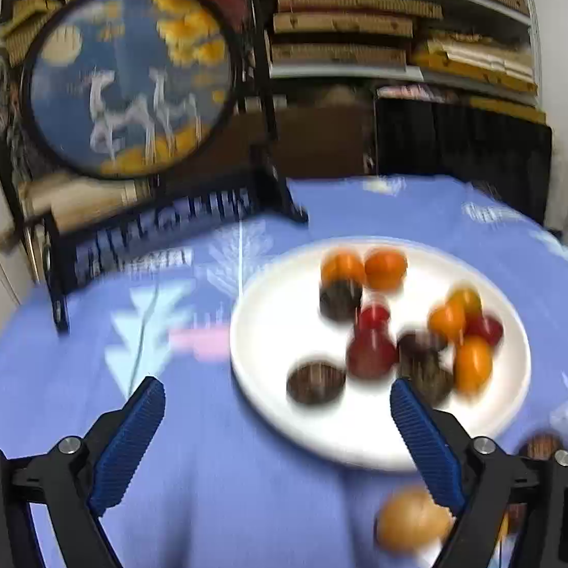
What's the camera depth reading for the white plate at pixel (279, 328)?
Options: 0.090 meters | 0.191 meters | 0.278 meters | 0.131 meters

0.278 meters

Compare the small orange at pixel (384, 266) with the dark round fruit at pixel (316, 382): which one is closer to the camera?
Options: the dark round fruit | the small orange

the dark round fruit

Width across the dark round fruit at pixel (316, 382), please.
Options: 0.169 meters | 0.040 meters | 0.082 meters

0.040 meters

